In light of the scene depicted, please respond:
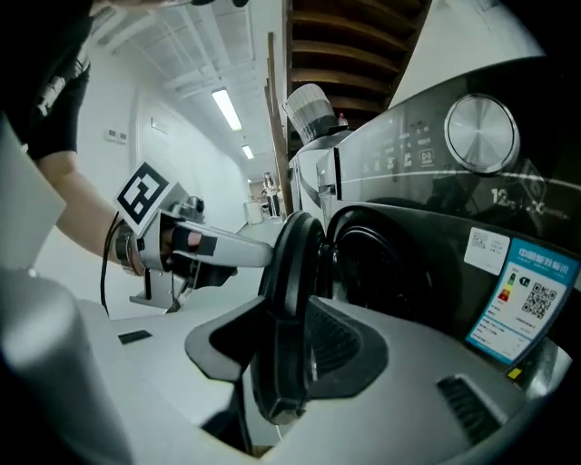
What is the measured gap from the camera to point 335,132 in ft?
2.42

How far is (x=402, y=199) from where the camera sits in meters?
0.15

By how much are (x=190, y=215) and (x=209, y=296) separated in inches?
54.31

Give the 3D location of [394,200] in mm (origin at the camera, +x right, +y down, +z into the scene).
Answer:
(145, -43, 162)

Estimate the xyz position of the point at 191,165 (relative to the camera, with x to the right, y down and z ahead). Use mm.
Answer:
(-1387, -911, 1558)

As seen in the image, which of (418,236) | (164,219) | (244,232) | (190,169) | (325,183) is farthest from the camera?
(244,232)

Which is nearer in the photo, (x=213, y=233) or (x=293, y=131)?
(x=213, y=233)

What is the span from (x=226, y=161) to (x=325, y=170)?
3537mm

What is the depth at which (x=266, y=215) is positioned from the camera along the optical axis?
486.1cm

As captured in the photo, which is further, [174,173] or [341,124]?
[174,173]

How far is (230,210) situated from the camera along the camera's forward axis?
297.4 centimetres

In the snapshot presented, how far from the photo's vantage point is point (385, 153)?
0.505ft

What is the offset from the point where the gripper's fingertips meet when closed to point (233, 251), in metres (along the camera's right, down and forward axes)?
(-0.051, -0.032, 0.027)

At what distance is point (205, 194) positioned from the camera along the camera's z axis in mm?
1935

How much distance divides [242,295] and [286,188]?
4.542 ft

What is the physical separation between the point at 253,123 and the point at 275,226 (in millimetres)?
2520

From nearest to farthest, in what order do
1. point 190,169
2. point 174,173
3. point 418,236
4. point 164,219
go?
point 164,219 → point 418,236 → point 174,173 → point 190,169

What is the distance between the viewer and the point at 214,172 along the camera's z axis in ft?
7.70

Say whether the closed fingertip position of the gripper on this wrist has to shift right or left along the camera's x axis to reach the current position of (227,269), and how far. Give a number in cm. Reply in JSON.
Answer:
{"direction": "left", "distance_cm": 7.6}

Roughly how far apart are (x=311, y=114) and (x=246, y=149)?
10.676ft

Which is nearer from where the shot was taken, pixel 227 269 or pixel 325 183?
pixel 227 269

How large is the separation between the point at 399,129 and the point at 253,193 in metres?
5.04

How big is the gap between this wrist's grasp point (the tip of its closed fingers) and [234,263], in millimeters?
62

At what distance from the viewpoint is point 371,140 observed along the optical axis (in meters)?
0.17

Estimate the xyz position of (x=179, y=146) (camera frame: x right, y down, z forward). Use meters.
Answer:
(-1.403, -1.064, 1.279)

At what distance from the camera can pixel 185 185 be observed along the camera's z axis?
4.700 ft
